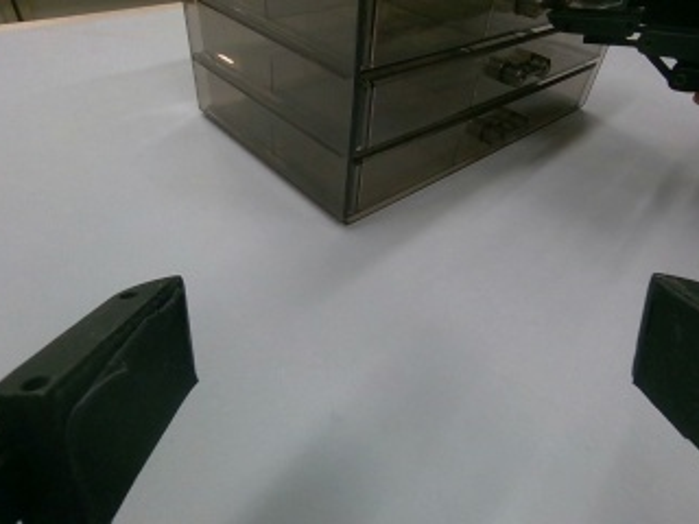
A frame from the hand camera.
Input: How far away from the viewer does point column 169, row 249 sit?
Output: Looks like 19.7 cm.
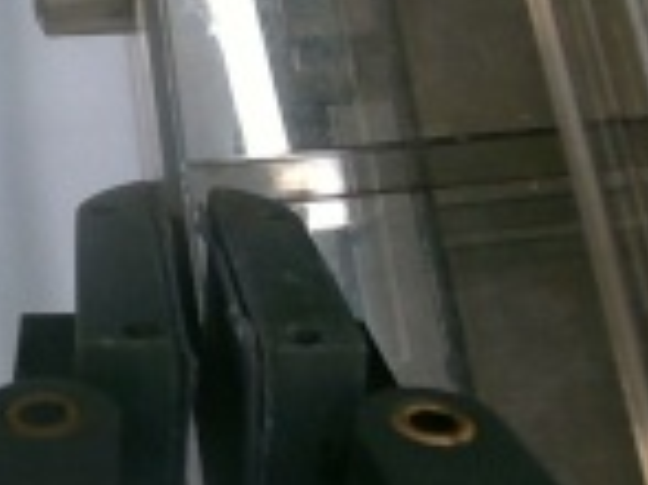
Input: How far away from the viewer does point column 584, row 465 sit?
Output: Looks like 18.1 cm.
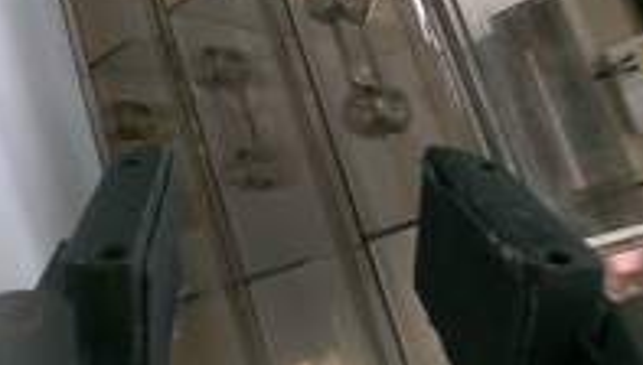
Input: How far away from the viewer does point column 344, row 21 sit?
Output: Looks like 15.3 cm.
